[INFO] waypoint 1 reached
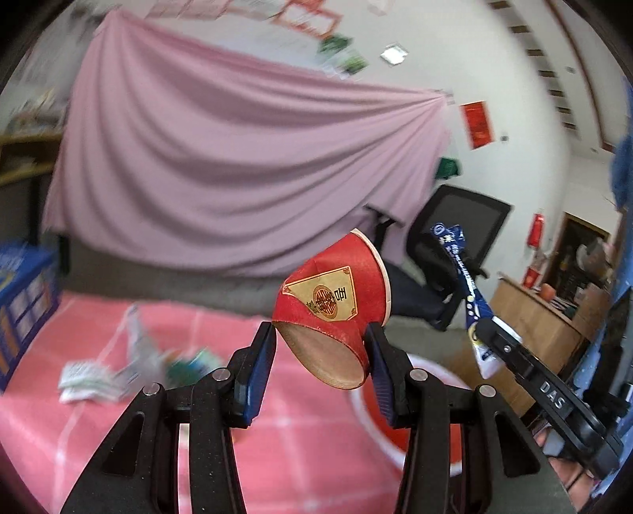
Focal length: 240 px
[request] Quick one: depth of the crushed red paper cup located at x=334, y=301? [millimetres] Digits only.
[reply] 118
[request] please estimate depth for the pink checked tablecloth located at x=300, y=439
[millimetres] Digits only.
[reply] 207
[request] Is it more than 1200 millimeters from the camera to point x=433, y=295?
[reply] No.
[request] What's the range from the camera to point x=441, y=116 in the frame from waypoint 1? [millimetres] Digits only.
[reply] 1025
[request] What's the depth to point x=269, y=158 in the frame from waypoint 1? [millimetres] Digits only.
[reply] 890
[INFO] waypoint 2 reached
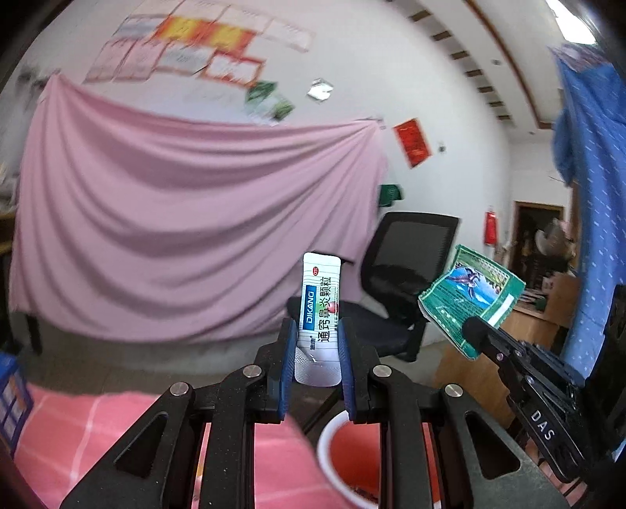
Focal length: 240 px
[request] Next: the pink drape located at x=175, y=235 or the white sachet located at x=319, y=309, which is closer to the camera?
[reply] white sachet
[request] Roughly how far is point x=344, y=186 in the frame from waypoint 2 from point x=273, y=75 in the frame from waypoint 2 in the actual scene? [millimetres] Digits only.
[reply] 702
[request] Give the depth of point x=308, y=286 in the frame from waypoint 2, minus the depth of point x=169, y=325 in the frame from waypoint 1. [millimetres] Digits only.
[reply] -165
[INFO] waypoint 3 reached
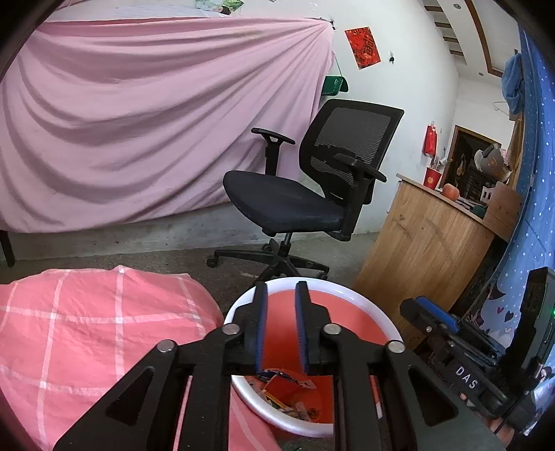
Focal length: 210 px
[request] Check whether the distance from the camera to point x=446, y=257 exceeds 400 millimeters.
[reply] Yes.
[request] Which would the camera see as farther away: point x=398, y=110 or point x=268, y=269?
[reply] point x=268, y=269
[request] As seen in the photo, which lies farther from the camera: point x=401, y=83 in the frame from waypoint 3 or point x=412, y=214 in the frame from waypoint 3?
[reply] point x=401, y=83 in the frame from waypoint 3
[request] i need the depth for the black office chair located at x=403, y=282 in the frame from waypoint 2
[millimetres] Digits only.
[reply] 967
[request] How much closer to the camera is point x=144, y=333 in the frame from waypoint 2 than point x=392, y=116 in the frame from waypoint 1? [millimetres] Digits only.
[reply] 192
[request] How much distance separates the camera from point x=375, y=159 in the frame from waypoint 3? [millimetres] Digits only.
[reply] 680
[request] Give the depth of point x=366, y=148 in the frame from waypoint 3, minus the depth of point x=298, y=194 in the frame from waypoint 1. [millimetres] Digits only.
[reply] -287
